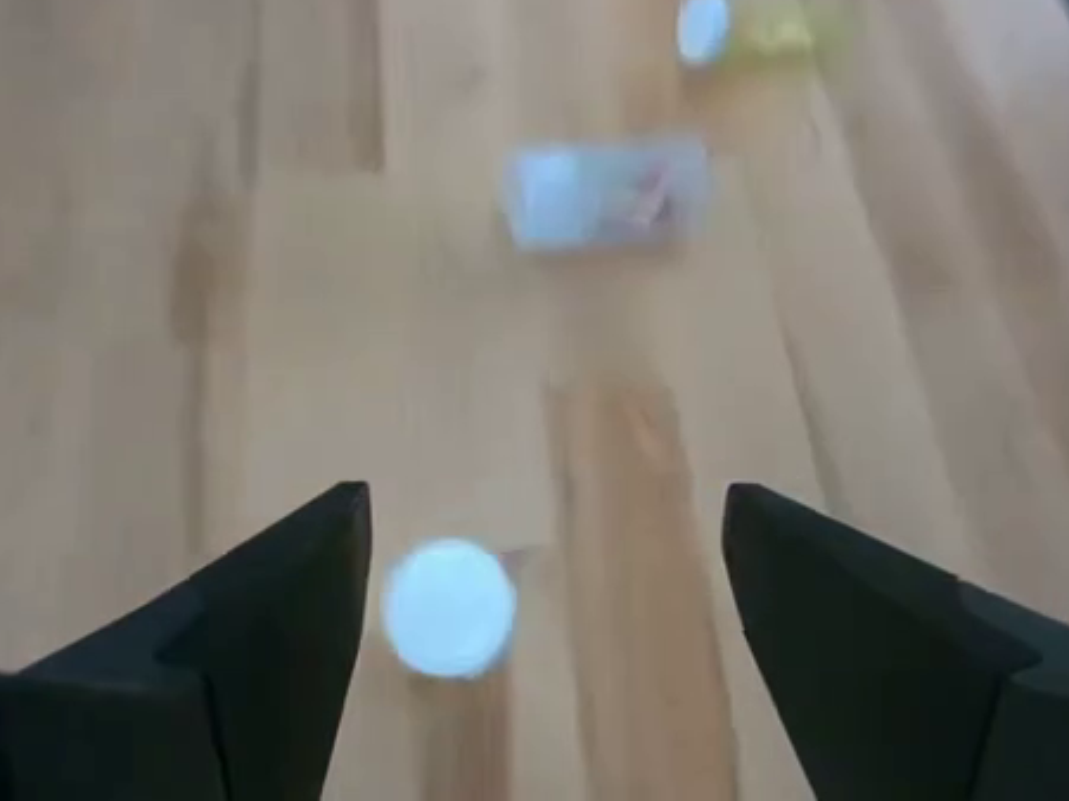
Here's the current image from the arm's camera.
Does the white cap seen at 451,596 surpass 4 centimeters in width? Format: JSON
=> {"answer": false}
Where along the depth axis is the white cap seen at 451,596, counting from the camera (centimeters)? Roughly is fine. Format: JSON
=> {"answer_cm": 15}
